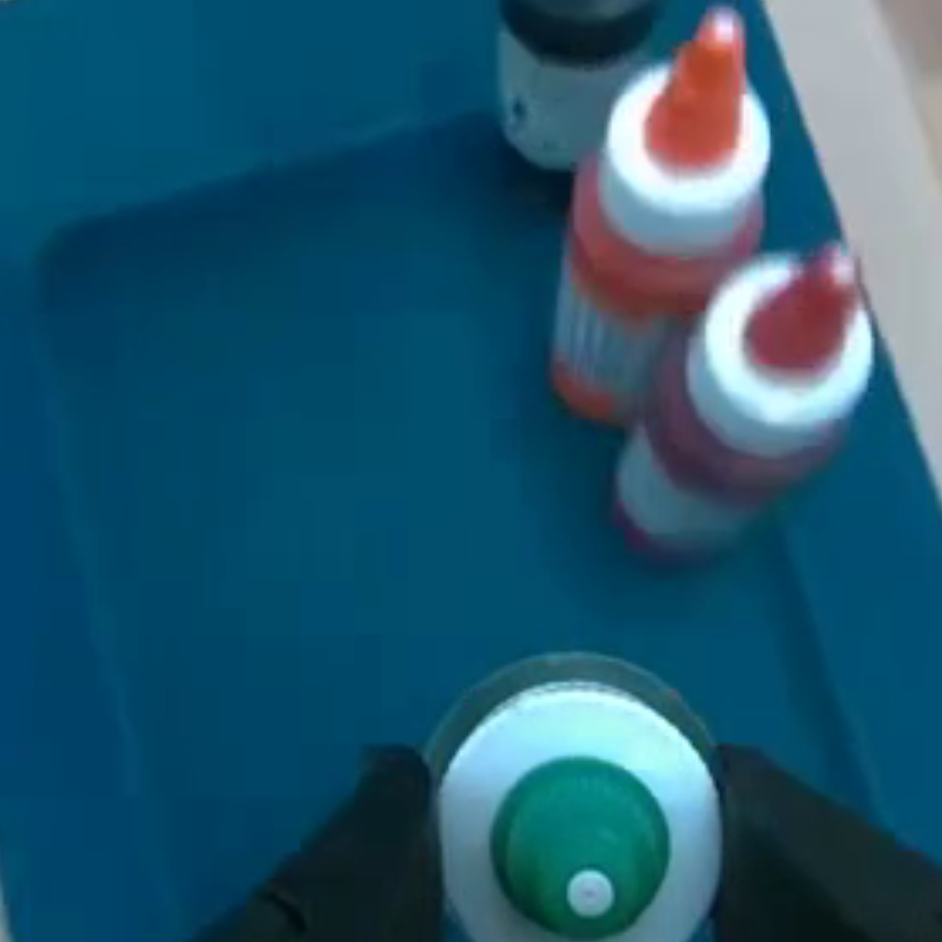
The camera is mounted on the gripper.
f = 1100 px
Prompt: Suppose the image is cut in two down the middle and only the left piece is saved. Is the part of the tray at pixel <265, 481> in the saved piece?
A. no
B. yes
Response: B. yes

Prompt: Towing the cap at pixel <579, 828> and the bottle at pixel <670, 190> away from the lens together, is the cap at pixel <579, 828> the trailing one?
A. yes
B. no
Response: A. yes

